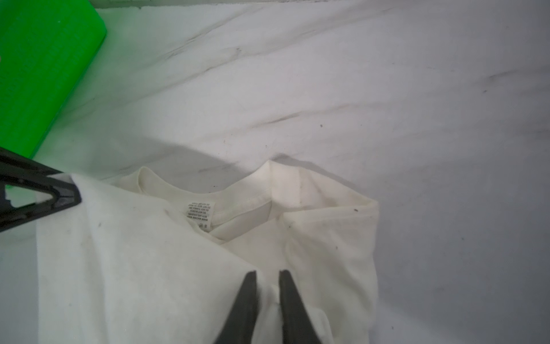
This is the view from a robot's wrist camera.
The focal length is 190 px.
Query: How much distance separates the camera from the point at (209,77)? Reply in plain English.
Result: It's 22.3 cm away.
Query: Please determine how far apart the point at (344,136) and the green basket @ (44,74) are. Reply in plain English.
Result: Somewhere around 41.0 cm.
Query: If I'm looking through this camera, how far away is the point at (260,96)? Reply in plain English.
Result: Roughly 19.3 cm.
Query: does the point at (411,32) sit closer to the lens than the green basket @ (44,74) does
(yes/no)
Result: yes
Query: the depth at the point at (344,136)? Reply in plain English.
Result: Its depth is about 15.6 cm.
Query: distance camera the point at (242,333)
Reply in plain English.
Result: 6.0 cm from the camera.
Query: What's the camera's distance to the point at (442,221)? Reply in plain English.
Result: Depth: 12.3 cm.
